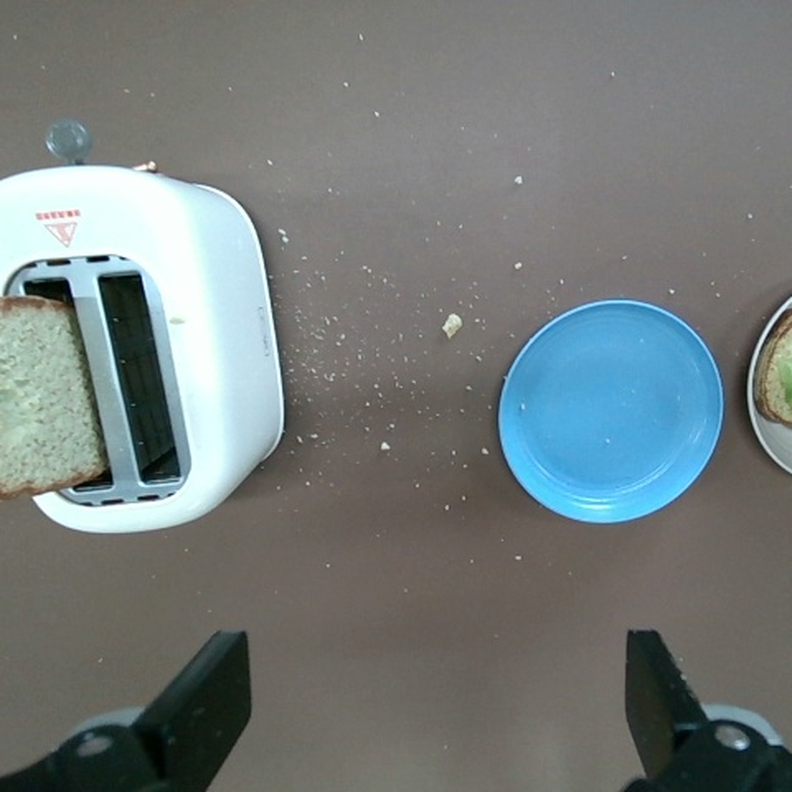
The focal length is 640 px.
Would lifting the blue plate at (612, 400) straight up in the picture leave it on the left side of the image? Answer: No
Sweeping your eyes across from the right edge, would the toaster be seen after or before the midpoint? Answer: After
To get the blue plate at (612, 400) more centred, should the arm rotate the camera a bit left? Answer: No
Which border of the image, right or left, is nearer to the toaster? Answer: Left
